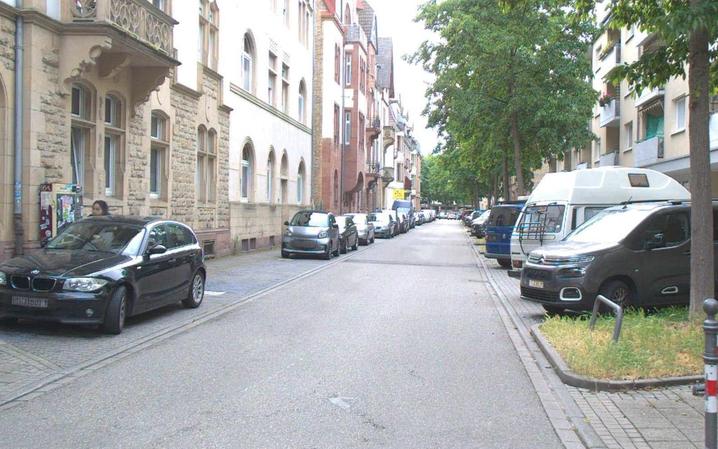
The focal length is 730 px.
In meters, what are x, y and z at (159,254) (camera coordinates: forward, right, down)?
(10.60, -2.86, 0.40)

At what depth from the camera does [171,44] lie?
52.8 ft

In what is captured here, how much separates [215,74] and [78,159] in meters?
7.92

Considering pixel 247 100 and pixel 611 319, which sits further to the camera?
pixel 247 100

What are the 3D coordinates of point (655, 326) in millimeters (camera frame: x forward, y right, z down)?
(8300, 3402, 1113)

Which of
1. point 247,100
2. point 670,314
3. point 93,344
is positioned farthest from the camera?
point 247,100

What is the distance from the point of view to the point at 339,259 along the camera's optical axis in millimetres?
25403

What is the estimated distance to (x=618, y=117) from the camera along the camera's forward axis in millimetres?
39502

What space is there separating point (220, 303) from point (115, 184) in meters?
4.47

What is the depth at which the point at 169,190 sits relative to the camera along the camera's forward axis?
62.1 ft

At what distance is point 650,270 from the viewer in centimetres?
1111

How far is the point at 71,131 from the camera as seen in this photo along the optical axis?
1374 cm

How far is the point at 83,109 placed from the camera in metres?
14.6

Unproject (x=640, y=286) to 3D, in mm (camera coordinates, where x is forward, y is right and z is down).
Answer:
(11049, 4292, 903)

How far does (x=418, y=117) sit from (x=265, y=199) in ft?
23.4

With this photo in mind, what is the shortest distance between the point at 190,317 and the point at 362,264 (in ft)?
40.1

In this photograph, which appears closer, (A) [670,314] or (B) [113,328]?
(B) [113,328]

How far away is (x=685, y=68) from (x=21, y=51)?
34.2 ft

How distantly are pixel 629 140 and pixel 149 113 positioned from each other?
28.8m

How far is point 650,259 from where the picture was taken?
1112 cm

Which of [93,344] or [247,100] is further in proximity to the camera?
[247,100]

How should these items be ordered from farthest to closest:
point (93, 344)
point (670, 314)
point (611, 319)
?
point (670, 314)
point (611, 319)
point (93, 344)

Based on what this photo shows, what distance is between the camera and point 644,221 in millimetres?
11254
